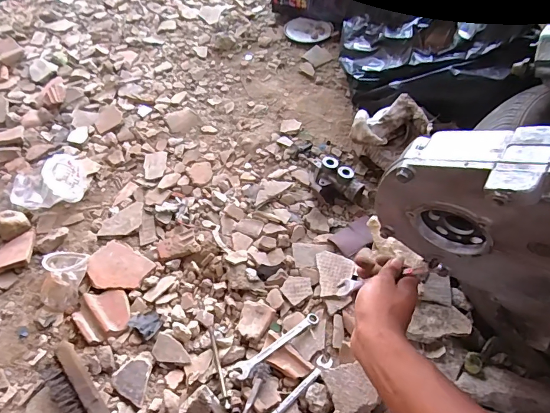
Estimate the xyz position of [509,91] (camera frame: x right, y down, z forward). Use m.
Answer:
(0.441, -0.216, 0.741)

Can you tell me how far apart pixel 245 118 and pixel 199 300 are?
0.47 m

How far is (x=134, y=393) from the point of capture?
0.58 meters

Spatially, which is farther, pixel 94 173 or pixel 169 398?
pixel 94 173

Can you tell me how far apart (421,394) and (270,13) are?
3.835ft

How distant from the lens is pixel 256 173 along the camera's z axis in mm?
846

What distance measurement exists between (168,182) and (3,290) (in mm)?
345

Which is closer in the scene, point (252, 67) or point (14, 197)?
point (14, 197)

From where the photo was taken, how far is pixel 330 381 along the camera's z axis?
1.799ft

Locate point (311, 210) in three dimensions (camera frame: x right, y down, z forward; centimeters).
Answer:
(7.1, 0.7, 77.0)

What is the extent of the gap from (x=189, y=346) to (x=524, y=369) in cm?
50.7

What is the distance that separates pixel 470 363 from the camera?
0.58 m

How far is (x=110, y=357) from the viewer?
60.7 centimetres

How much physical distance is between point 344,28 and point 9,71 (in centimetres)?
90.1

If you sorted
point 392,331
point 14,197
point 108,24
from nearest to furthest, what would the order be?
point 392,331
point 14,197
point 108,24

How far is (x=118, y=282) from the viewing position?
678mm

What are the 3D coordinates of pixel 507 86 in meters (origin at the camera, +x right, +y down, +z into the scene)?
(0.438, -0.226, 0.743)

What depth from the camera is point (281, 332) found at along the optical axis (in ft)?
2.11

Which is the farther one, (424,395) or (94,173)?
(94,173)

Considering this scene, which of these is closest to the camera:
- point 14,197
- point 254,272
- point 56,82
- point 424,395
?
point 424,395

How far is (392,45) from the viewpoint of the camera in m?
0.86

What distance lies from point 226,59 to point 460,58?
600 mm

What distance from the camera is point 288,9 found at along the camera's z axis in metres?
1.17
